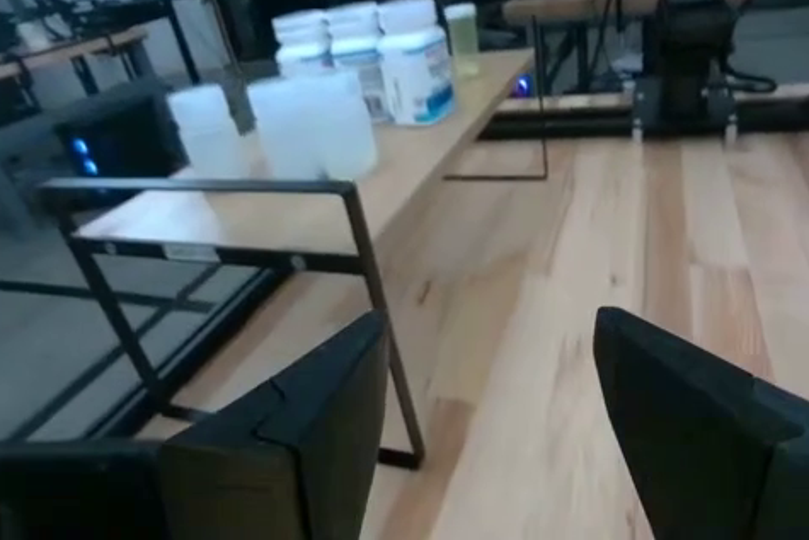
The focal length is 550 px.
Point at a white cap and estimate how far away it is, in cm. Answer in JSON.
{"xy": [198, 104], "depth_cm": 32.6}
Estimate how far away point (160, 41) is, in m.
3.55
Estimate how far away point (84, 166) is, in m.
2.98
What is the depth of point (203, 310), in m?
0.47
